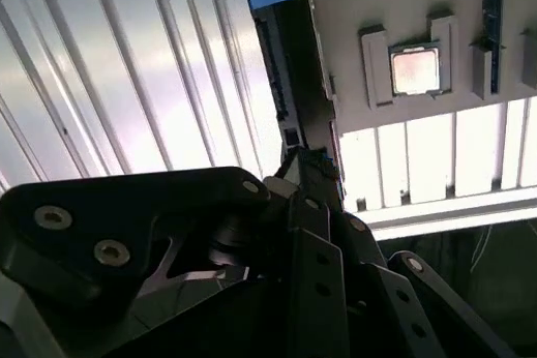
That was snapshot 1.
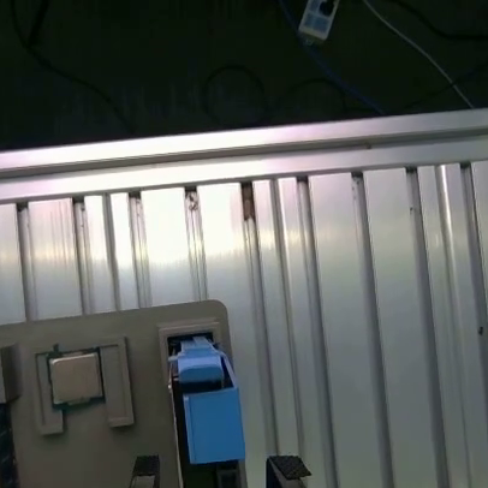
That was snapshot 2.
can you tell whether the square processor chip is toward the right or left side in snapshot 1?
right
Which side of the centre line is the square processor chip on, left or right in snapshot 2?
left
